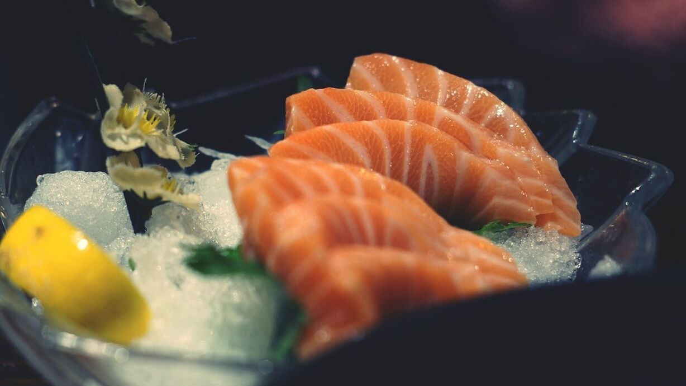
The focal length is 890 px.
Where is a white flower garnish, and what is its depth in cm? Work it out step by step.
Position in the image: (142, 124)
Edges: (103, 86), (195, 160)
Size in the image = √((195 − 103)² + (160 − 86)²) = 118 px
Real size ≈ 2.9 cm
Distance from the camera = focal length × real size / size in the image = 890 × 2.9 / 118 = 21.9 cm
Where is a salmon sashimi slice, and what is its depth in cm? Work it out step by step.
Position in the image: (453, 126)
Edges: (288, 97), (574, 199)
Size in the image = √((574 − 288)² + (199 − 97)²) = 304 px
Real size ≈ 8.5 cm
Distance from the camera = focal length × real size / size in the image = 890 × 8.5 / 304 = 24.9 cm
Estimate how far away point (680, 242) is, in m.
0.309
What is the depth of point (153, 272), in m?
0.205
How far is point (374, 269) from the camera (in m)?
0.177
